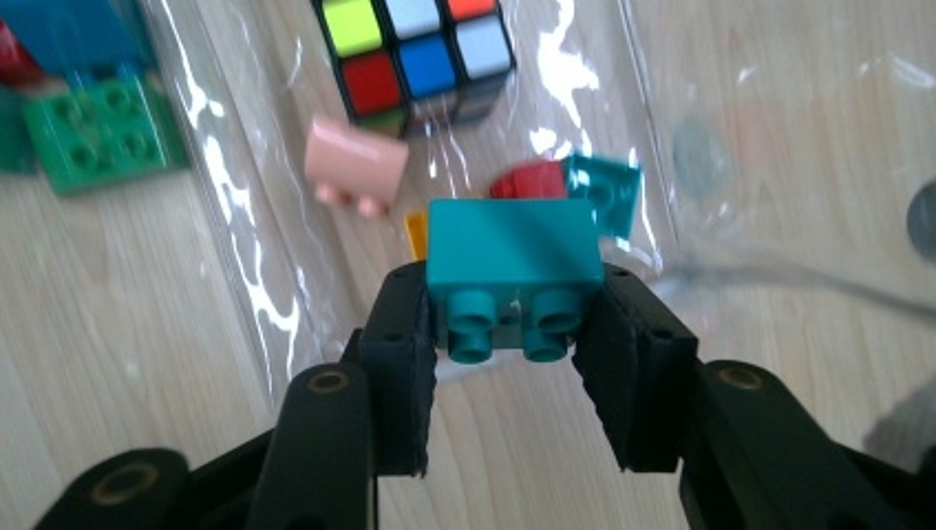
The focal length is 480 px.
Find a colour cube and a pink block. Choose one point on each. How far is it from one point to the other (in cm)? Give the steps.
Colour cube: pixel (424, 60), depth ≈ 14.7 cm
Pink block: pixel (356, 160), depth ≈ 15.7 cm
Gap across the image ≈ 3.7 cm
Depth gap = 15.7 - 14.7 = 1.0 cm
Total distance = sqrt(gap across the image^2 + depth gap^2) = sqrt(3.7^2 + 1.0^2) = 3.8 cm
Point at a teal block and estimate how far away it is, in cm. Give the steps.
Pixel: (515, 270)
Opposite edges: (427, 280), (601, 280)
Apparent span = 601 - 427 = 174 px
Real span ≈ 2.8 cm
Depth = focal length * real span / apparent span = 480 * 2.8 / 174 = 7.7 cm
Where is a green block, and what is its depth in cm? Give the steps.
Pixel: (102, 126)
Opposite edges: (93, 87), (116, 179)
Apparent span = sqrt((116 - 93)^2 + (179 - 87)^2) = 95 px
Real span ≈ 3.2 cm
Depth = focal length * real span / apparent span = 480 * 3.2 / 95 = 16.2 cm
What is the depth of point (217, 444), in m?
0.202
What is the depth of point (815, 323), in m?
0.245
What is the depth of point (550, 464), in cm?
22.7
